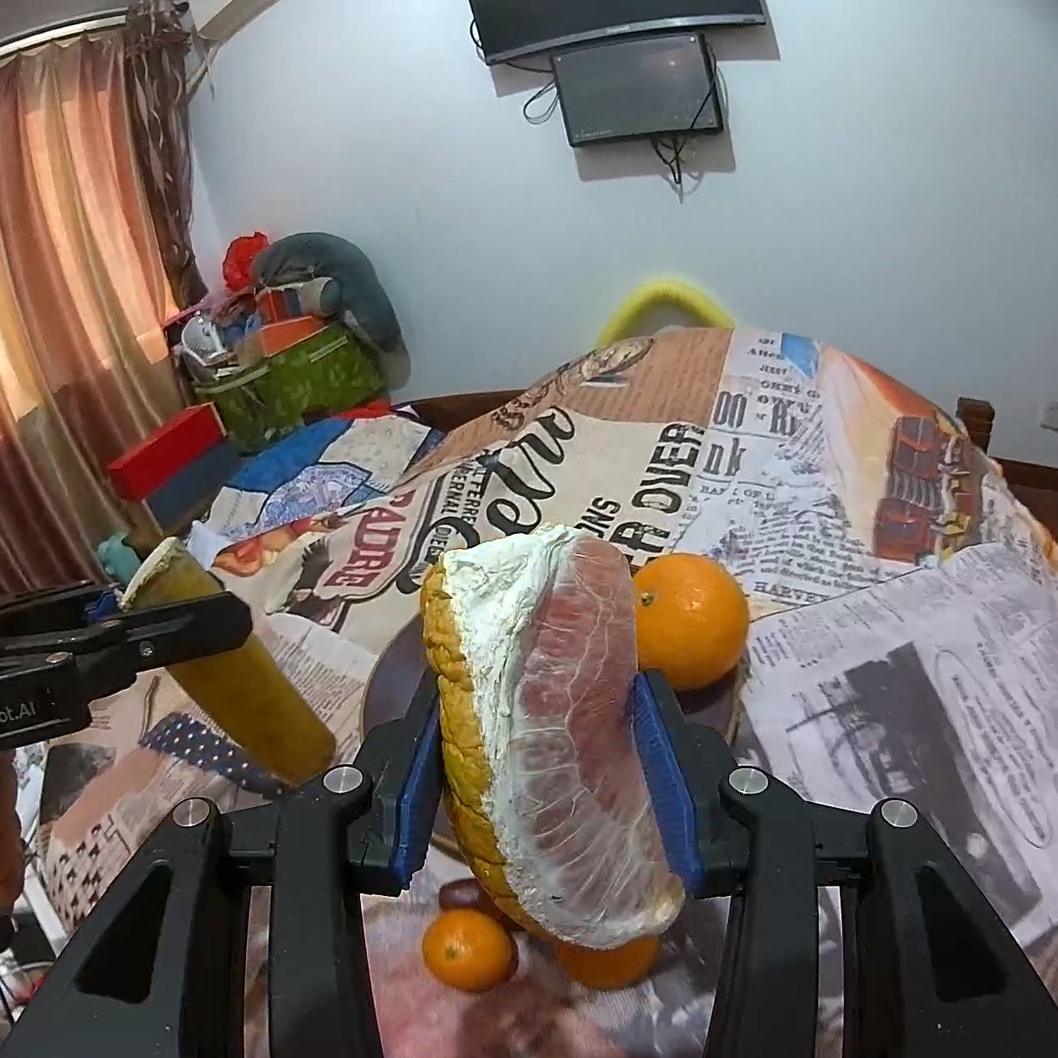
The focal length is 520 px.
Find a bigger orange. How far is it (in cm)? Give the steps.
Pixel: (692, 615)
Opposite edges: (689, 554), (695, 688)
Size in the image = sqrt((695 - 689)**2 + (688 - 554)**2) = 134 px
Real size ~ 6.2 cm
Depth = focal length * real size / size in the image = 520 * 6.2 / 134 = 24.1 cm
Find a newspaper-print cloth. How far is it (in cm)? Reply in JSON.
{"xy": [916, 657], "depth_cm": 22.9}
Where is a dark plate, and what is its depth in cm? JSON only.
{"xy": [394, 680], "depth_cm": 27.9}
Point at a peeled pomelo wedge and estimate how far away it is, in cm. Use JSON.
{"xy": [529, 620], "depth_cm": 9.6}
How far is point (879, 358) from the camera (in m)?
1.135
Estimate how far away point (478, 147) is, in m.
1.130
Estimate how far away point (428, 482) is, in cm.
44.7
